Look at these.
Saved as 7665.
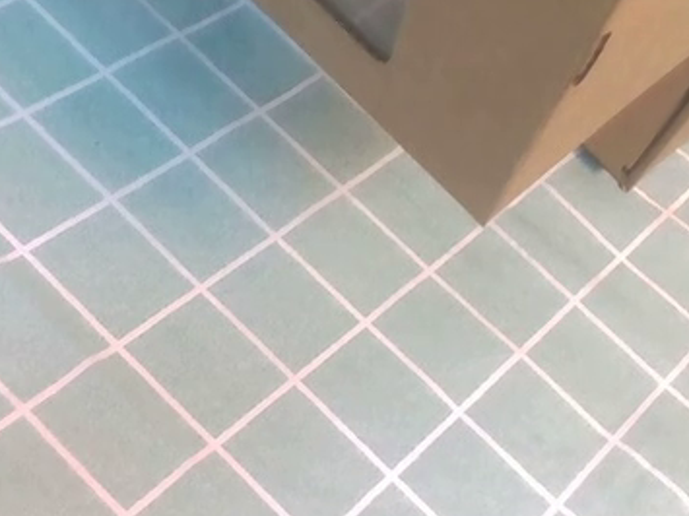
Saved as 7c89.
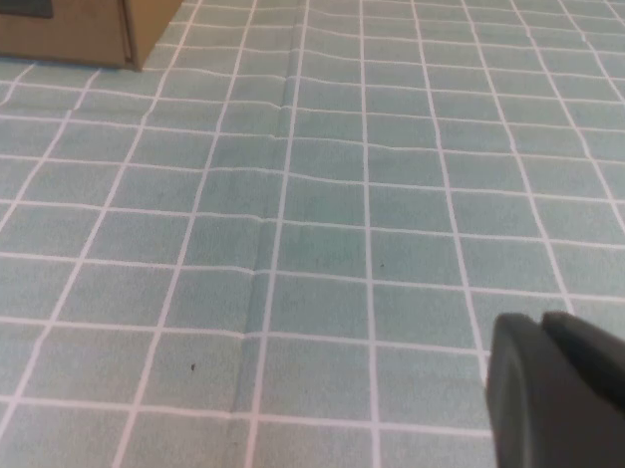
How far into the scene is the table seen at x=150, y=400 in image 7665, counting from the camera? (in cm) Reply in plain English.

Looks like 39.0 centimeters.

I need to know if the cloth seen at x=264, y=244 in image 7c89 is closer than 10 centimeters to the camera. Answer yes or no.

No.

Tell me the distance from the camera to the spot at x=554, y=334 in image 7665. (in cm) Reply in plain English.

Looks like 45.9 centimeters.

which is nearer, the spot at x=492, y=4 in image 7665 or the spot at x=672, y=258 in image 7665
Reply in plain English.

Looks like the spot at x=492, y=4 in image 7665.

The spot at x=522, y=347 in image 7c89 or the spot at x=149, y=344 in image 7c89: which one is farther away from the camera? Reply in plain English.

The spot at x=149, y=344 in image 7c89, by depth.

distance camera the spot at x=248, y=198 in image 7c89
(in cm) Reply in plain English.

34.0 centimeters from the camera.

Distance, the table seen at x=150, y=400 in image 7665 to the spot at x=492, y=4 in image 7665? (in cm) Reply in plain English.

~19.1 centimeters

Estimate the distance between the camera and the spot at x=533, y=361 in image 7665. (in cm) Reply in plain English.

Close to 44.8 centimeters.

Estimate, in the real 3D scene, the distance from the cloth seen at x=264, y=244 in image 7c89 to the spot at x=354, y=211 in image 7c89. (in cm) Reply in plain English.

My estimate is 5.7 centimeters.

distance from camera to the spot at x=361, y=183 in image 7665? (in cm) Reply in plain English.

Its depth is about 47.5 centimeters.

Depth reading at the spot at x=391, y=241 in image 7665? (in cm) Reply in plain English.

It's about 46.2 centimeters away.

